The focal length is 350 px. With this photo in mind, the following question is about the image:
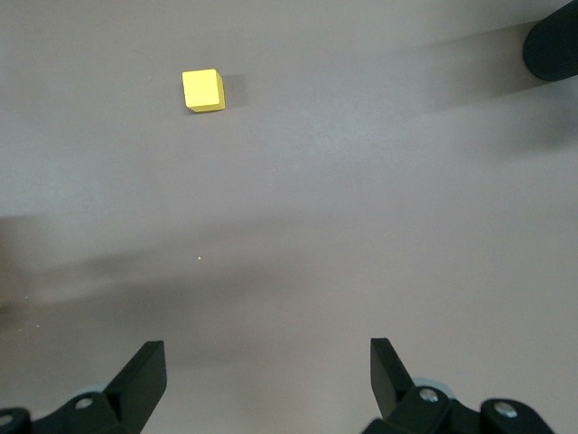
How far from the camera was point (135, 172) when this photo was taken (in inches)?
22.55

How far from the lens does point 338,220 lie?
1.900 ft

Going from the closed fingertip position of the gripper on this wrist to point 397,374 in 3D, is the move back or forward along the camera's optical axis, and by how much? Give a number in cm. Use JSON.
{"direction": "back", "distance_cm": 4.5}

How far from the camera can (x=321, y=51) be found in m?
0.544

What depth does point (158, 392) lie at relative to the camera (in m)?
0.145

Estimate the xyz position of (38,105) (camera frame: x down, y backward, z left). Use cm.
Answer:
(-18.3, -56.0, 40.9)

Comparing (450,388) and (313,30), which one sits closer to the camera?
(313,30)

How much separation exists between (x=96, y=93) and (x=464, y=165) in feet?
1.988

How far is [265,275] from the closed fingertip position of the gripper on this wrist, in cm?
43.2

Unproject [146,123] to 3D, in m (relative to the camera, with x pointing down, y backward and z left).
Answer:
(-0.154, -0.563, 0.234)

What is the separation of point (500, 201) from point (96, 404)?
62.3 centimetres

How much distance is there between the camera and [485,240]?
57.9 cm

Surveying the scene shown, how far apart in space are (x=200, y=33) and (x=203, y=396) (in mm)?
615

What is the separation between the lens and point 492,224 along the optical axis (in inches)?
22.68

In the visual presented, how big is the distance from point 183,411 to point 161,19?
668mm

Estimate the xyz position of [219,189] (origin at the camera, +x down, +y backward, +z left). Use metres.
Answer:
(-0.048, -0.575, 0.117)

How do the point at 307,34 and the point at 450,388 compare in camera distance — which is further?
the point at 450,388

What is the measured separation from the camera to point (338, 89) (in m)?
0.551

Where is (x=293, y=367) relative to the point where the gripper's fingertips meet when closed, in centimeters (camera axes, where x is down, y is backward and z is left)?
(20.3, -45.1, -1.6)

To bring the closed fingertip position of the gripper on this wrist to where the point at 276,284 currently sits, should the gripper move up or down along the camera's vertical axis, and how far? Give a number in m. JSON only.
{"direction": "down", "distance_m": 0.052}

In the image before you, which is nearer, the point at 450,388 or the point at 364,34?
the point at 364,34

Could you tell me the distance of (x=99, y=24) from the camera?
54.3 cm

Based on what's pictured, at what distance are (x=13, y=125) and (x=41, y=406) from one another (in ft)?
1.635

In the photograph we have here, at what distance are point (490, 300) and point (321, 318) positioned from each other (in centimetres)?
29.0

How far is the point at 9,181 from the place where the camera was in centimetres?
57.6
